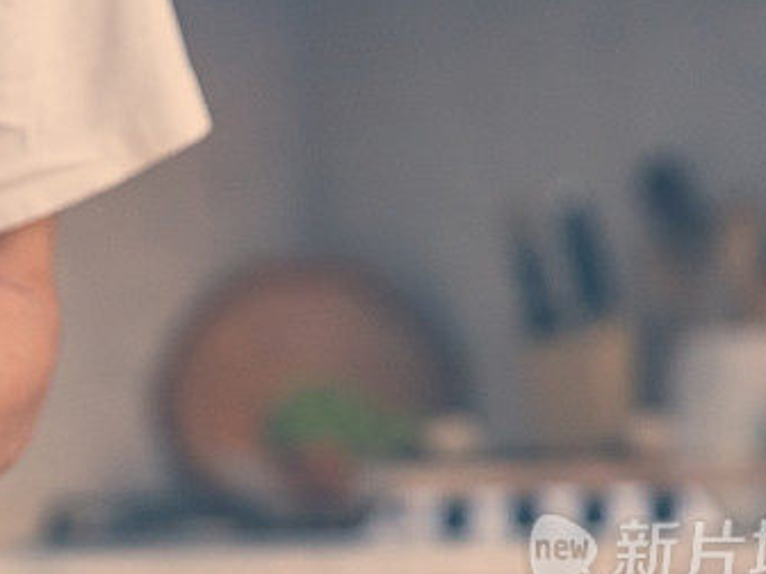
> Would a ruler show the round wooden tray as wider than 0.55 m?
No
